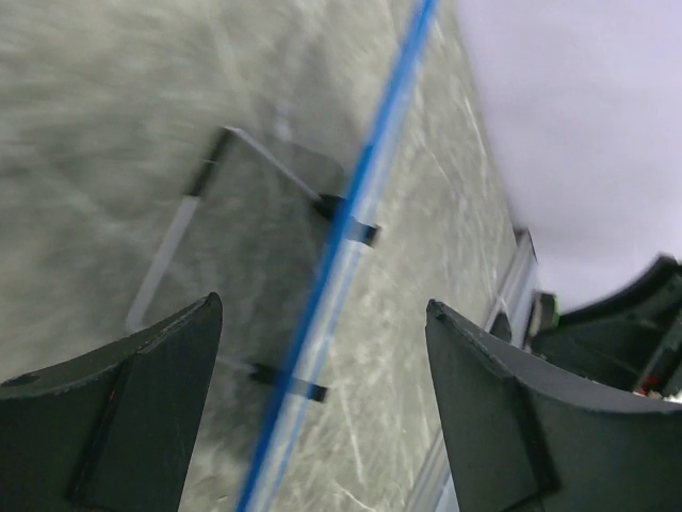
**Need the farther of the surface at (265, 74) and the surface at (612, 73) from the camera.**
The surface at (612, 73).

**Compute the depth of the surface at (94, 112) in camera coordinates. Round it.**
About 23 cm.

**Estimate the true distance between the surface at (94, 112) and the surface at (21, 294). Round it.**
About 11 cm.

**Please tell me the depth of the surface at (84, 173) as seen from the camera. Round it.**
About 23 cm.

